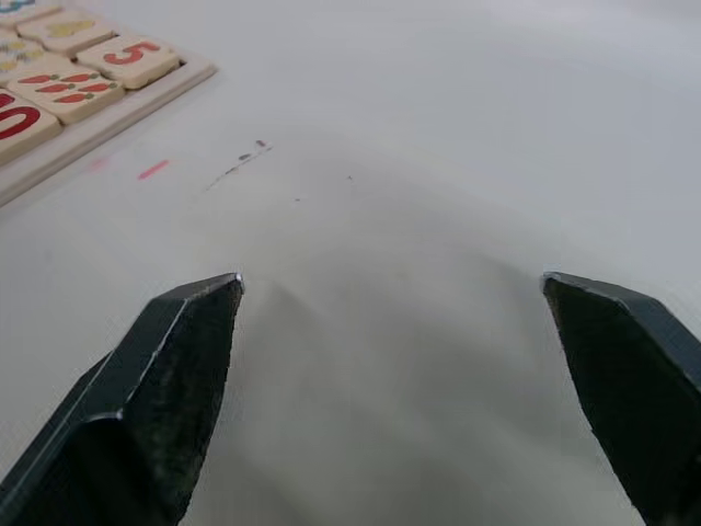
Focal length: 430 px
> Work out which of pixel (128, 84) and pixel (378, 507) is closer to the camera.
Pixel (378, 507).
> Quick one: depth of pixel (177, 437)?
About 2.6 in.
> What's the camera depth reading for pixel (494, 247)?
About 5.1 in.
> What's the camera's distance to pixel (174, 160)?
About 6.0 in.
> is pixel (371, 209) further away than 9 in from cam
No.
